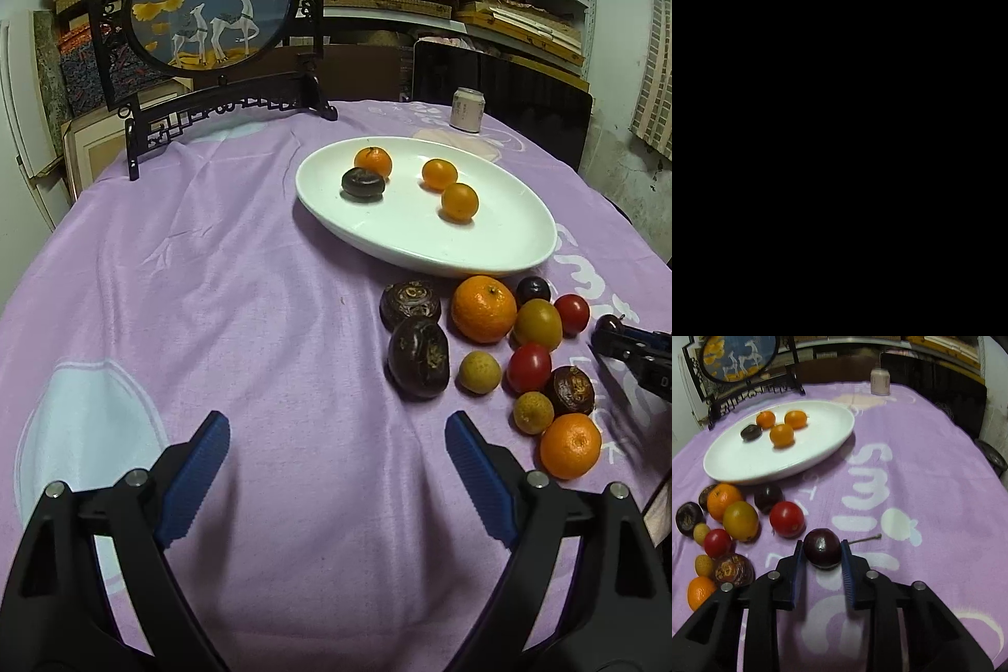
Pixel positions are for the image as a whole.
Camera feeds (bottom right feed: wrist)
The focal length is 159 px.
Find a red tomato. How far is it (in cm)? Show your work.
Pixel: (787, 519)
Opposite edges: (781, 501), (793, 538)
Size in pixels = √((793 - 781)² + (538 - 501)²) = 39 px
Real size ≈ 3.3 cm
Distance = focal length · real size / size in pixels = 159 · 3.3 / 39 = 13.5 cm
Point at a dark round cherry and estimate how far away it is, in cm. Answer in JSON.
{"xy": [823, 552], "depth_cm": 10.7}
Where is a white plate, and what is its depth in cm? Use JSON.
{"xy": [763, 460], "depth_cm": 21.3}
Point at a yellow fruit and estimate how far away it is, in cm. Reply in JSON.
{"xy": [740, 521], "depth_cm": 12.6}
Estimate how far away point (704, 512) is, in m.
0.174
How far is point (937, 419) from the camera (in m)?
0.252
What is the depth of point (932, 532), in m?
0.119
